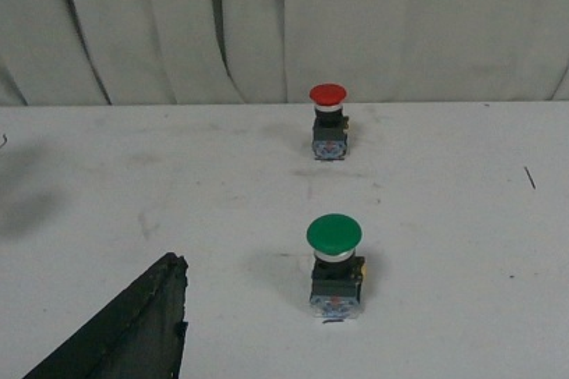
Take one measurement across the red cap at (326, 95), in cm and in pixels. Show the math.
Real size ≈ 3.7 cm
Endpoints: (310, 95), (346, 95)
Size in pixels = 346 - 310 = 36 px
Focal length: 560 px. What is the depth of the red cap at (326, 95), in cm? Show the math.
Depth = focal length * real size / size in pixels = 560 * 3.7 / 36 = 57.6 cm
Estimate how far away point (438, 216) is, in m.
0.514
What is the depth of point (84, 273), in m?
0.457
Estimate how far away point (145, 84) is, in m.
0.686
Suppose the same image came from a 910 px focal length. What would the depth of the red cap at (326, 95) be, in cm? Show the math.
Depth = focal length * real size / size in pixels = 910 * 3.7 / 36 = 93.5 cm
